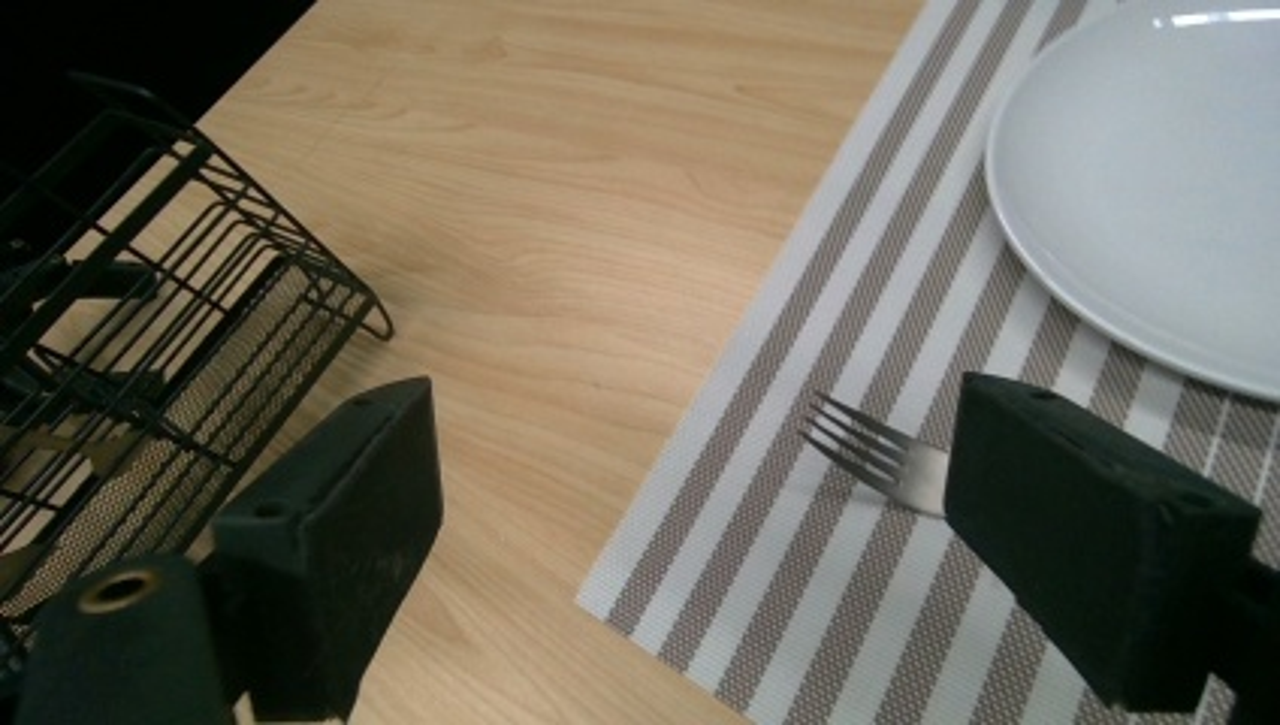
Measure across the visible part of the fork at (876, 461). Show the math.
Real size ≈ 2.1 cm
Edge pixels: (867, 481), (892, 429)
Size in pixels = √((892 − 867)² + (481 − 429)²) = 58 px
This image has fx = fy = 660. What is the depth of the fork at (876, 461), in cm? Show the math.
Depth = focal length × real size ÷ size in pixels = 660 × 2.1 ÷ 58 = 23.9 cm
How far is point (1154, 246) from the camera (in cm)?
23.7
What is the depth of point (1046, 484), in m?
0.079
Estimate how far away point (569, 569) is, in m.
0.247
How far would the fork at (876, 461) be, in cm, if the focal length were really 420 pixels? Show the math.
Depth = focal length × real size ÷ size in pixels = 420 × 2.1 ÷ 58 = 15.2 cm
